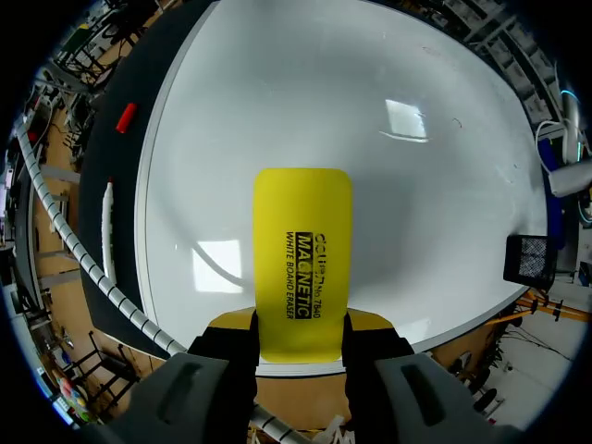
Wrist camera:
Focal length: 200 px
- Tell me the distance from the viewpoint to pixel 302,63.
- 15.3 centimetres
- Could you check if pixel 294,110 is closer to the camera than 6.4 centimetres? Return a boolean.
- False
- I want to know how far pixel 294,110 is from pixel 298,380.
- 26.4 centimetres
